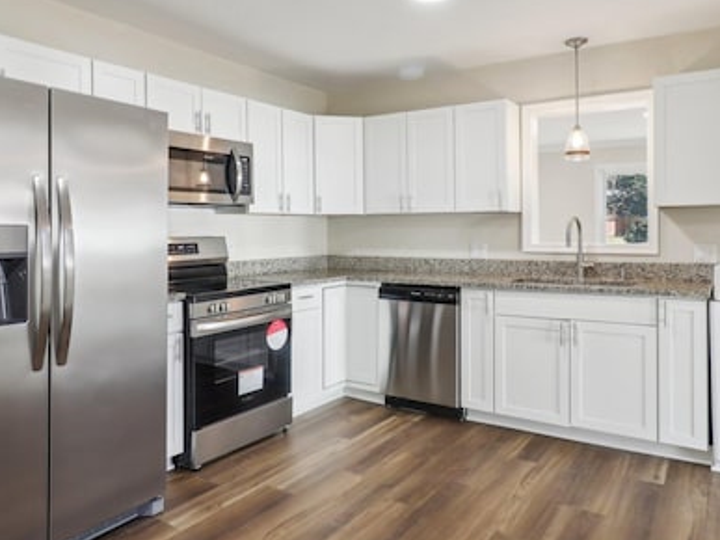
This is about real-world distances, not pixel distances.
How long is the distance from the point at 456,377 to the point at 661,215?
1.69 meters

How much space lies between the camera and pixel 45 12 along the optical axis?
3.08 metres

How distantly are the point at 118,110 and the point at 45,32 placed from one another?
1069 millimetres

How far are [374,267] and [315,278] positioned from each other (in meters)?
0.89

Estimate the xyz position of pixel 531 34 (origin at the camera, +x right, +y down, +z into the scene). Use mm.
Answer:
(1087, -1492, 3628)

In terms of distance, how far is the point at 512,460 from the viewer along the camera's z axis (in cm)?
326

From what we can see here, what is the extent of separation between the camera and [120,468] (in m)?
2.53

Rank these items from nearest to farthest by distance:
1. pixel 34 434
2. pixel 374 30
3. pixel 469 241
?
pixel 34 434 → pixel 374 30 → pixel 469 241

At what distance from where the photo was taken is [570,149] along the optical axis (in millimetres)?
3615

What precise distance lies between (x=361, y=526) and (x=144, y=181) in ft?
5.72

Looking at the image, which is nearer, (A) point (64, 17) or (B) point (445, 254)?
(A) point (64, 17)

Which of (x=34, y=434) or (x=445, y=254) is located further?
(x=445, y=254)

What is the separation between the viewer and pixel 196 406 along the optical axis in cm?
318

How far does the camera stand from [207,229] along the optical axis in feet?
13.3

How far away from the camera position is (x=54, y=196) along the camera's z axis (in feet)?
7.33

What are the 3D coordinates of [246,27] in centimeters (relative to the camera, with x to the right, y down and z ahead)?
(-68, -146, 350)

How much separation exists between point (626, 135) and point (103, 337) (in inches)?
135

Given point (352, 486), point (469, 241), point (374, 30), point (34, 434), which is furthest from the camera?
point (469, 241)

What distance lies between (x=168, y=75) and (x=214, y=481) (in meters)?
2.46

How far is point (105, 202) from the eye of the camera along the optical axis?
94.9 inches

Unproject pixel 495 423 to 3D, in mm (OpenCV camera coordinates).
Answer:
(882, 984, 3840)

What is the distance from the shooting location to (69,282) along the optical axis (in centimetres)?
225
